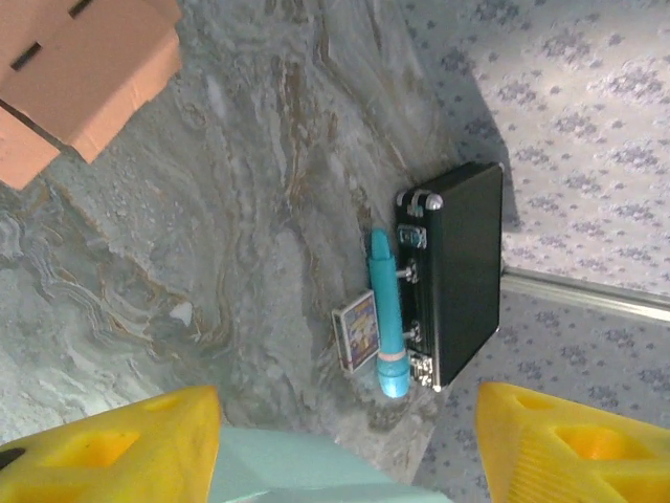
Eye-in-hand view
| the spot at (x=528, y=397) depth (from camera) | 8.1 cm. |
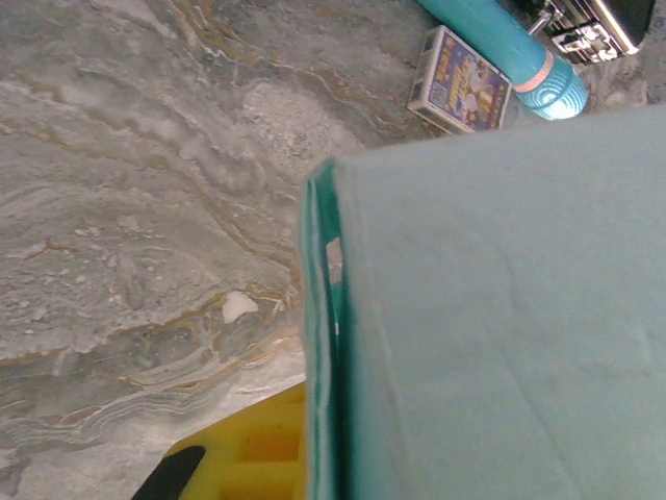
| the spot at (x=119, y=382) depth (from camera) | 21.1 cm. |
